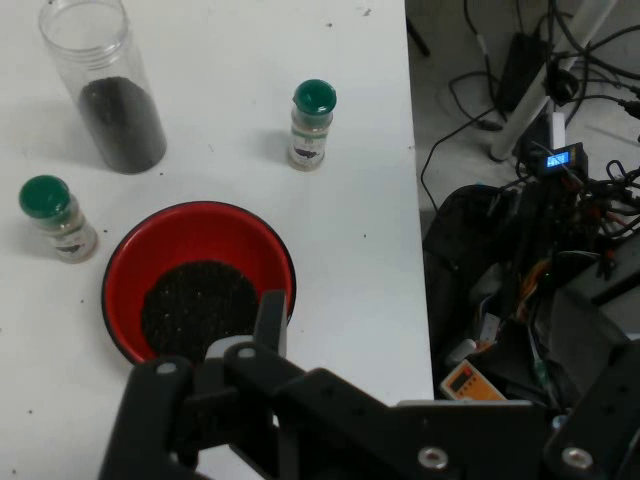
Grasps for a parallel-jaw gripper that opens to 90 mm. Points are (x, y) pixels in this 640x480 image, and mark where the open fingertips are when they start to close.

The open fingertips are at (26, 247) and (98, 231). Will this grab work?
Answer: No

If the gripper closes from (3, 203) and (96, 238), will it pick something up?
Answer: Yes

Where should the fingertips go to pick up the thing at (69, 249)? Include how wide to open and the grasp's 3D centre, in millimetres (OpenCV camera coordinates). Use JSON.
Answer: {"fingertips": [[22, 231], [87, 190]], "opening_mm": 59, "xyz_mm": [-214, -23, 492]}

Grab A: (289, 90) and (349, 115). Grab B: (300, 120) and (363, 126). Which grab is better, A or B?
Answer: A

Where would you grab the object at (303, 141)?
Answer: [[281, 111], [344, 118]]

